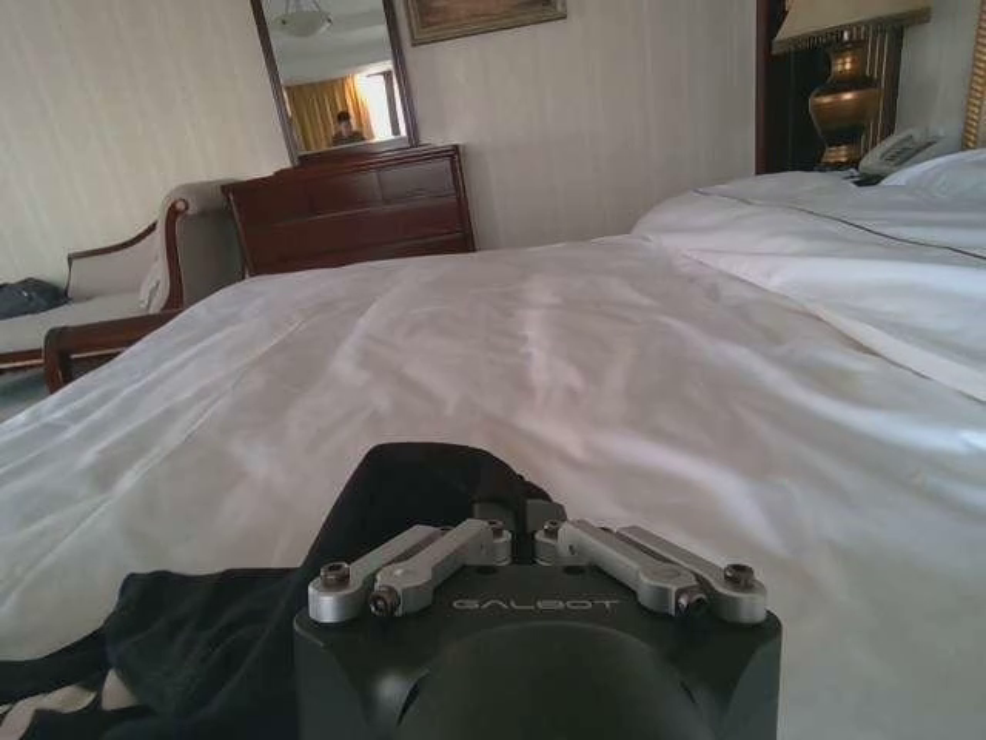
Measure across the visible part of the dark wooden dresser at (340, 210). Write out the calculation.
True size: about 113.2 cm
Opposite edges: (236, 222), (466, 197)
Size in pixels = sqrt((466 - 236)^2 + (222 - 197)^2) = 231 px
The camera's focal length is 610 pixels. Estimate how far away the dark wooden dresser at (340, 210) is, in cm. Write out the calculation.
Depth = focal length * true size / size in pixels = 610 * 113.2 / 231 = 298.9 cm
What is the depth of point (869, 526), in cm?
37.6
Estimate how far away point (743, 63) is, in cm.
308.0
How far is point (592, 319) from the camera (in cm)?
77.5
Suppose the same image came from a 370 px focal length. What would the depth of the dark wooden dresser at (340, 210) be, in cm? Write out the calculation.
Depth = focal length * true size / size in pixels = 370 * 113.2 / 231 = 181.3 cm
